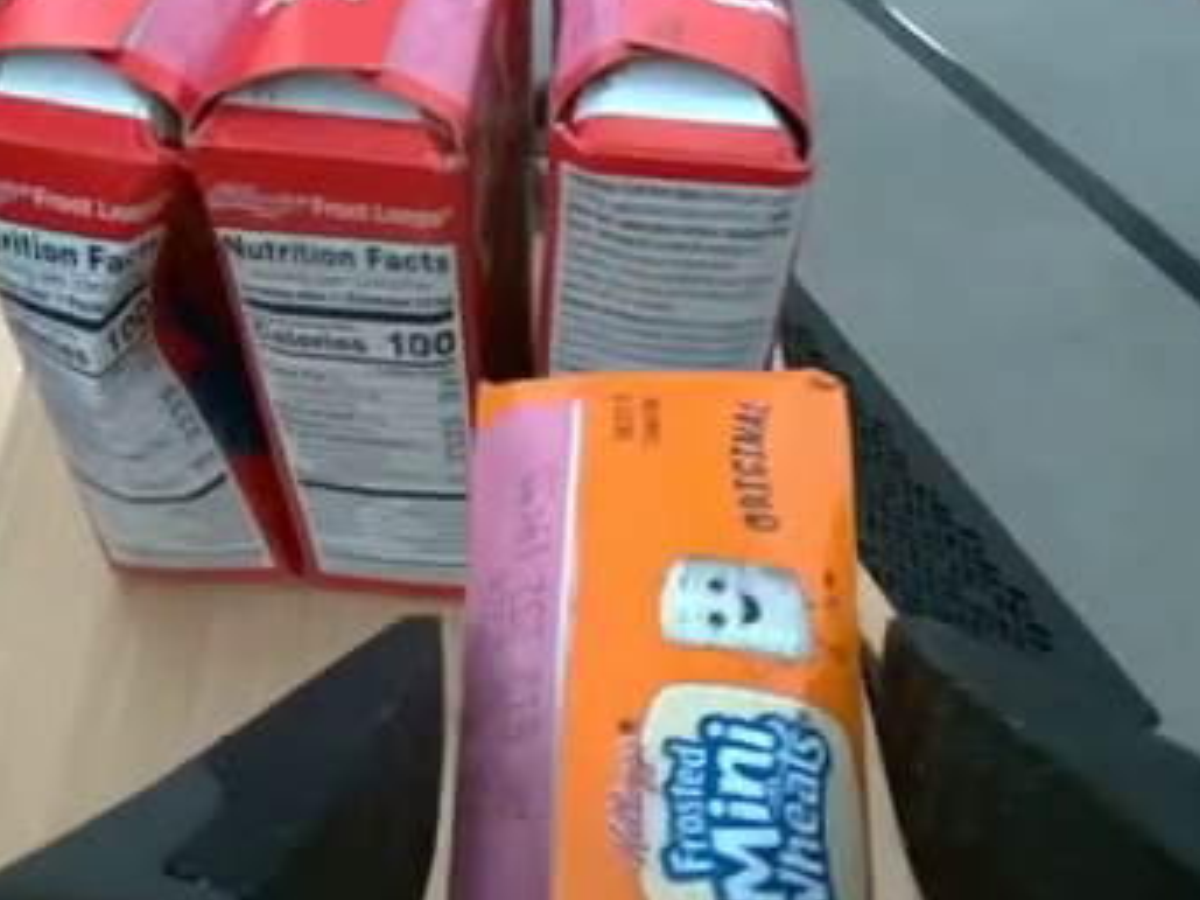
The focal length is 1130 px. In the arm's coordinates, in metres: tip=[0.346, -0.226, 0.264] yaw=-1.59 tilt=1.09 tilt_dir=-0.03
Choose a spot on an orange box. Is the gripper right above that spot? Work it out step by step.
Orange box: at (652, 698)
Where the gripper would land: (670, 665)
Error right in the image ≈ -0.003 m
Error up in the image ≈ -0.010 m
Image right, in the arm's axes = (cos(yaw), sin(yaw)) = (cos(-1.59), sin(-1.59)) = (-0.019, -1.000)
Image up, in the arm's axes = (-sin(yaw), cos(yaw)) = (1.000, -0.019)
Move = error right * image right + error up * image up = -0.003 * (-0.019, -1.000) + (-0.010) * (1.000, -0.019) = (-0.010, 0.003) m
Target = tip + move = (0.346, -0.226) + (-0.010, 0.003) = (0.336, -0.223) m
Distance to move = sqrt((-0.010)^2 + 0.003^2) = 0.010 m
Lined up (within 0.02 m)? 0.010 < 0.02, so yes
